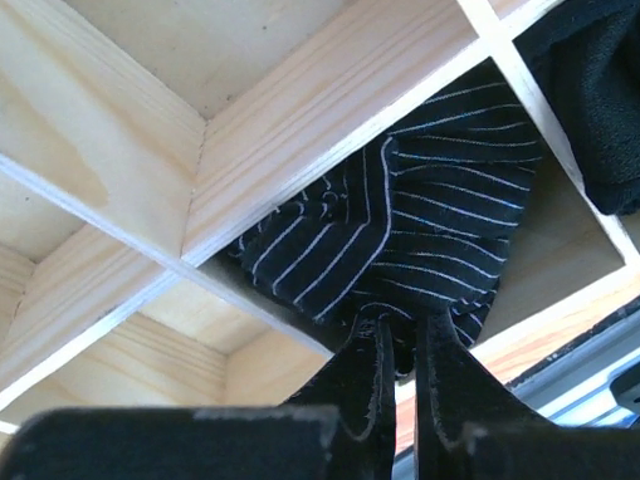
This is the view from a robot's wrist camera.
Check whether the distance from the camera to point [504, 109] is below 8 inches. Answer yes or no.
yes

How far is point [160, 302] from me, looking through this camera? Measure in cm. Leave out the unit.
19.4

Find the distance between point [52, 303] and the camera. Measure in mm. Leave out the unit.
152

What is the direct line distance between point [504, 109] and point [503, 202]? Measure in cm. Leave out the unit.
2.2

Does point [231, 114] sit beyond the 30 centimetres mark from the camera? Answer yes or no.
no

